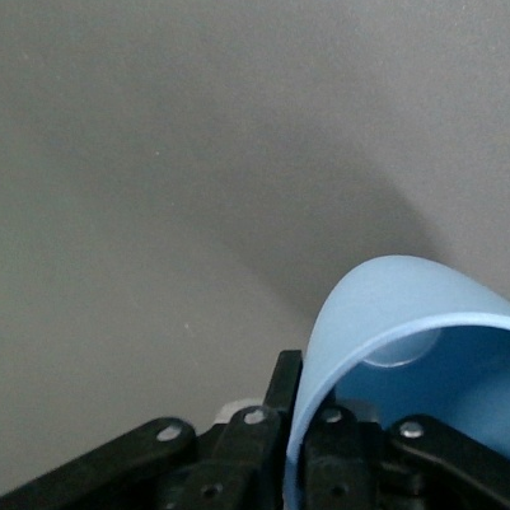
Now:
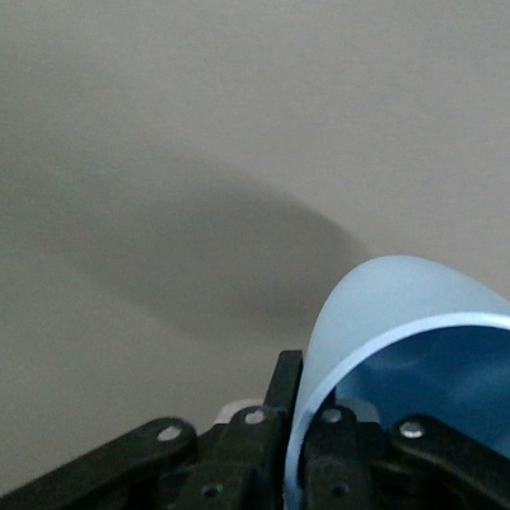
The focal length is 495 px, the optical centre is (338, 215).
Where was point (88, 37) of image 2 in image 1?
[205, 210]
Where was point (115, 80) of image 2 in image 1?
[219, 254]
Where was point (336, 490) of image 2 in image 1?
on the gripper
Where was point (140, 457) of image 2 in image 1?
on the gripper
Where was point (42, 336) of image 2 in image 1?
hidden
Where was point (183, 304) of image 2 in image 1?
hidden
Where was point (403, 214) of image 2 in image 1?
hidden
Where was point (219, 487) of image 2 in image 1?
on the gripper
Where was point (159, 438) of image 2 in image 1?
on the gripper
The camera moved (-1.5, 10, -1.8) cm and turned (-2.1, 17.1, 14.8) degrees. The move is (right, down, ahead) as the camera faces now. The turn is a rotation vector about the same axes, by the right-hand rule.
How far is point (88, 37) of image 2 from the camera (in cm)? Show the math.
Same point in image 1: (205, 210)
Lens distortion: small
Without the rotation = (205, 210) rotated by (2.1, -17.1, -14.8) degrees = (30, 250)
Shift in y = 250 − 37 = 213 px
Pixels from centre = 250 − 215 = 35 px
Depth = (focal length × move down − pixels from centre × move ahead) ÷ shift = (495 × 10 − 35 × (-1.8)) ÷ 213 = (4950 − (-63)) ÷ 213 = 5013 ÷ 213 = 23.5 cm
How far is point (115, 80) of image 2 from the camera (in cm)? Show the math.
Same point in image 1: (219, 254)
Lens distortion: small
Without the rotation = (219, 254) rotated by (2.1, -17.1, -14.8) degrees = (62, 293)
Shift in y = 293 − 80 = 213 px
Pixels from centre = 293 − 215 = 78 px
Depth = (focal length × move down − pixels from centre × move ahead) ÷ shift = (495 × 10 − 78 × (-1.8)) ÷ 213 = (4950 − (-140.4)) ÷ 213 = 5090.4 ÷ 213 = 23.9 cm
